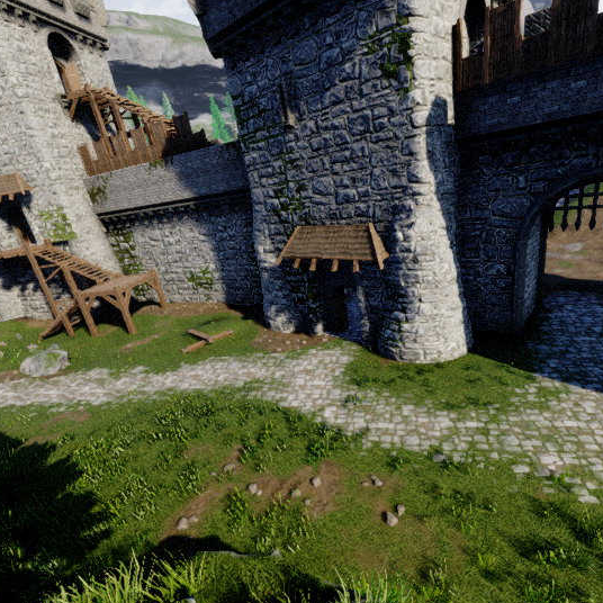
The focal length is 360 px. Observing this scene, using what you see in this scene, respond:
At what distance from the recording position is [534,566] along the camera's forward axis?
22.0 feet

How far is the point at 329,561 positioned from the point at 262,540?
5.18 ft

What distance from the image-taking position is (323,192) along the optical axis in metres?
16.3

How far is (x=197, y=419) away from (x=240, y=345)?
21.0ft

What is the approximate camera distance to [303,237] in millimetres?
17565

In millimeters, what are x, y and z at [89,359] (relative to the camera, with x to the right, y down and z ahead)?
(-12542, 3516, 21821)

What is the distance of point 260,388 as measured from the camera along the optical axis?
1530cm

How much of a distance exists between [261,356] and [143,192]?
15386mm

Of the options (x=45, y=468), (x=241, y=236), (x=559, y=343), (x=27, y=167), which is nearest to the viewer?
(x=45, y=468)

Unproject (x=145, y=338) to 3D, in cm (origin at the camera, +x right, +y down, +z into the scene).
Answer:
(-994, 242, 2349)

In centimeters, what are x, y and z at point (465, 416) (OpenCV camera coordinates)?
(536, 379, 1132)

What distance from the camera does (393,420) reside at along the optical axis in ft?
38.8

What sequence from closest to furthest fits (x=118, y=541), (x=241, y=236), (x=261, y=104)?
(x=118, y=541) < (x=261, y=104) < (x=241, y=236)

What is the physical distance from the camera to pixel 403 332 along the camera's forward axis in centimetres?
1491

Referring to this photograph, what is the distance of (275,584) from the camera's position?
4.80m

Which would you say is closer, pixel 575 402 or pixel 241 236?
pixel 575 402

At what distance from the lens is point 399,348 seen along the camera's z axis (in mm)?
15141

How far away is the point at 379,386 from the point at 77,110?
29.9 meters

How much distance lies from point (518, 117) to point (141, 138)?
2228cm

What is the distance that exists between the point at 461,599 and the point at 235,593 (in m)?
4.76

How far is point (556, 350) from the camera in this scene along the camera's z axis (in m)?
14.0

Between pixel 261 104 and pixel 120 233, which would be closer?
pixel 261 104

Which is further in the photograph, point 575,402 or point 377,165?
point 377,165
